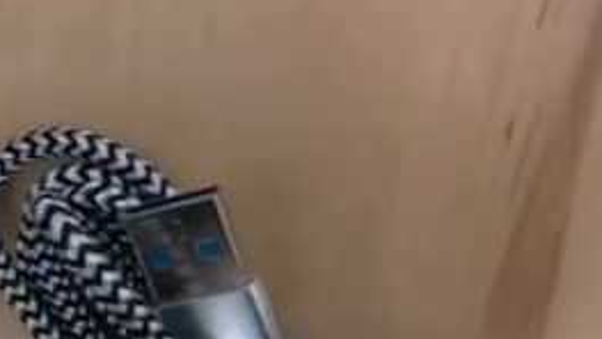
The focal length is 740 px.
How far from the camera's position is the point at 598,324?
0.315 ft

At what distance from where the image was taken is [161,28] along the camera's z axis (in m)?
0.08

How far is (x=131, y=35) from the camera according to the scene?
77 mm

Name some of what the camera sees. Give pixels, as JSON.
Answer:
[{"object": "black-and-white braided cable", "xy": [113, 278]}]

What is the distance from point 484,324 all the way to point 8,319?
0.06m

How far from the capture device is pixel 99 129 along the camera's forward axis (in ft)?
0.26

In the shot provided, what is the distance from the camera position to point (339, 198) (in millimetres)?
85

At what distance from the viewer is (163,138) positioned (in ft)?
0.26

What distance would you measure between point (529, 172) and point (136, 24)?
0.05 meters

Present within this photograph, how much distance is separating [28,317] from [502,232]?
0.186 ft

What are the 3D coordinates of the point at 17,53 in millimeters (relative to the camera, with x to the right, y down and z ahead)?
(-30, -12, 76)

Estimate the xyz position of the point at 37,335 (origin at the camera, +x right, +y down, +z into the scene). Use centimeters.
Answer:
(-3.0, 1.9, 8.2)

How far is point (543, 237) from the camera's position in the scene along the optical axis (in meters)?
0.09

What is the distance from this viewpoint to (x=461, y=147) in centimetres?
8.8

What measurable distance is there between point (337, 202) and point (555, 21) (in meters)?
0.03
